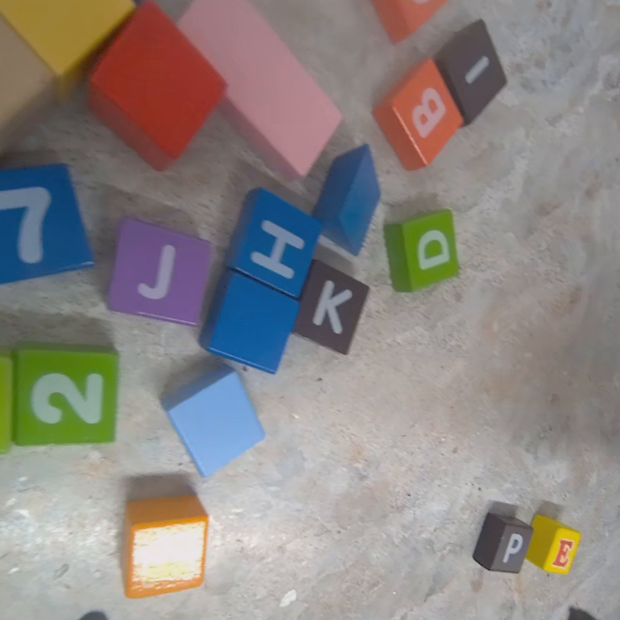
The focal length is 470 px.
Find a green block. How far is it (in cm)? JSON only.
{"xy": [422, 240], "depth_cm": 20.9}
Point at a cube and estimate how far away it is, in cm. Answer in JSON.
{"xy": [19, 206], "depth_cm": 13.5}
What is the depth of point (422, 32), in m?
0.207
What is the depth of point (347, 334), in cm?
19.9
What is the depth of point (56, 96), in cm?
13.6
